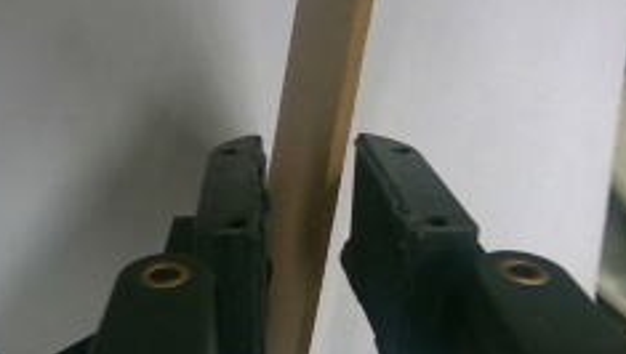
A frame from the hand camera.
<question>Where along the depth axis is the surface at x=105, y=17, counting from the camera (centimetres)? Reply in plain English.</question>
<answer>I'd say 15.1 cm.</answer>
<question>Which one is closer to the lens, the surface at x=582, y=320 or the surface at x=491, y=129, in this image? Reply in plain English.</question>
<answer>It looks like the surface at x=582, y=320 is nearer.</answer>
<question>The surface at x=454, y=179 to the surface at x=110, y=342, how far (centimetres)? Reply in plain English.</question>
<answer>roughly 14.4 cm</answer>
